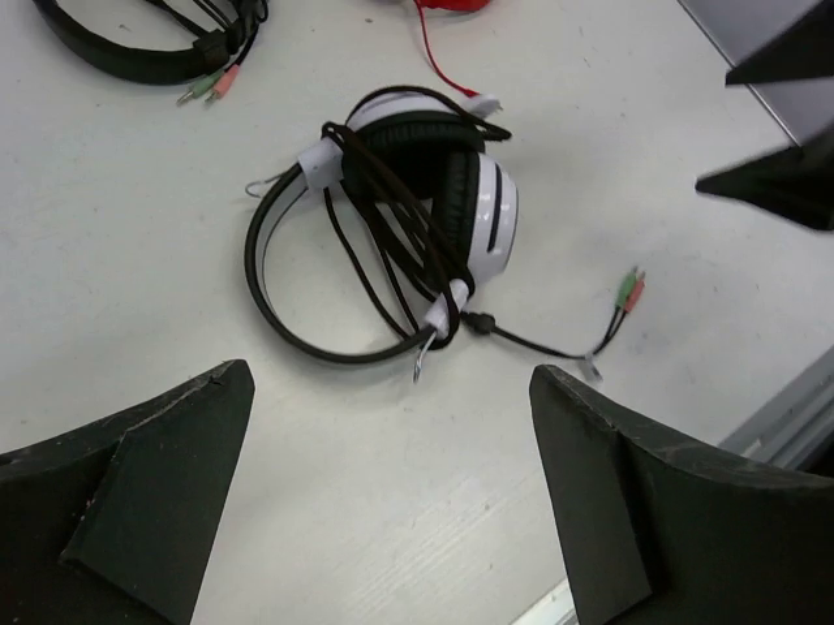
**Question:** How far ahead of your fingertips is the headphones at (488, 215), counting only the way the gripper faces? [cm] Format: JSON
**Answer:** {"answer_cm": 17.1}

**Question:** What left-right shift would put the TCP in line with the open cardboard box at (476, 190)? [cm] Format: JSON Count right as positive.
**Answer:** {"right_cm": null}

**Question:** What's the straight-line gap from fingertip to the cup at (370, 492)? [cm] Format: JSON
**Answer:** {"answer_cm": null}

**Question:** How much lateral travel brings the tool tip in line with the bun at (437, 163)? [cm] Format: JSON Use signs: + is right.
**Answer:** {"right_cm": null}

